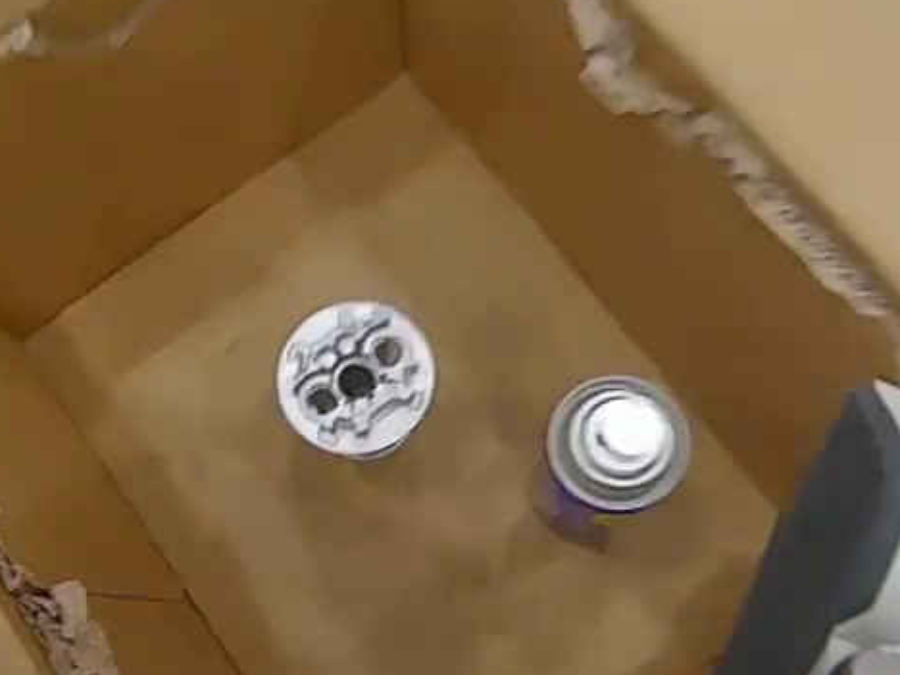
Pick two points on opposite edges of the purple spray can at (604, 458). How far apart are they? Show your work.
Physical size ≈ 4.2 cm
Opposite edges: (546, 429), (670, 491)
Size in pixels = √((670 - 546)² + (491 - 429)²) = 139 px
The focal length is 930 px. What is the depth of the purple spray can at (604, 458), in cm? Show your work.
Distance from the camera = focal length · physical size / size in pixels = 930 · 4.2 / 139 = 28.1 cm
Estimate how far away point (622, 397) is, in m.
0.290
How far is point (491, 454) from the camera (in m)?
0.389
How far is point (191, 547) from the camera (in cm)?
38.5
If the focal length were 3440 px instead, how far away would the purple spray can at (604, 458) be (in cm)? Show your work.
Distance from the camera = focal length · physical size / size in pixels = 3440 · 4.2 / 139 = 103.9 cm
